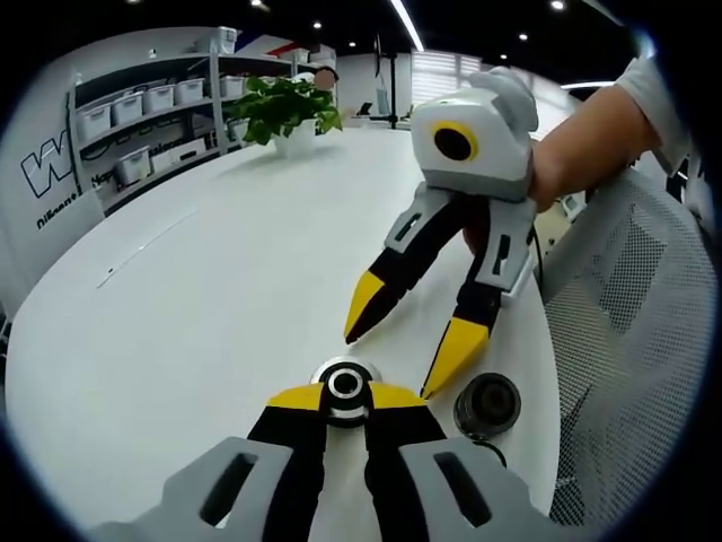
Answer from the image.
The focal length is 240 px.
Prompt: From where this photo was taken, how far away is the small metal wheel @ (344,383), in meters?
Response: 0.126 m

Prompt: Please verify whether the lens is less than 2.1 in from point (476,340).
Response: no

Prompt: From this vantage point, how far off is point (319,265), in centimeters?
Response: 24.2 cm

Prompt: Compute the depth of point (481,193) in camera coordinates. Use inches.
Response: 5.3 in

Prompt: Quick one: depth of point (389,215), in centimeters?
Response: 33.5 cm

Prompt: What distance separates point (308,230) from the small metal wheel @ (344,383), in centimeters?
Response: 21.8 cm

